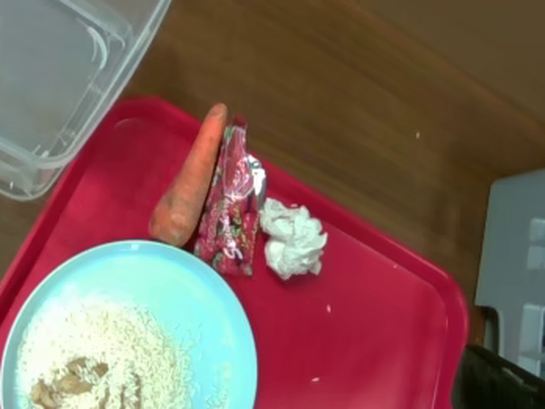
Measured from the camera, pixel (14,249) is 13.6 in away.
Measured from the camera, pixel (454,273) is 22.2 in away.
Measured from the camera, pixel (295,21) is 21.6 in away.
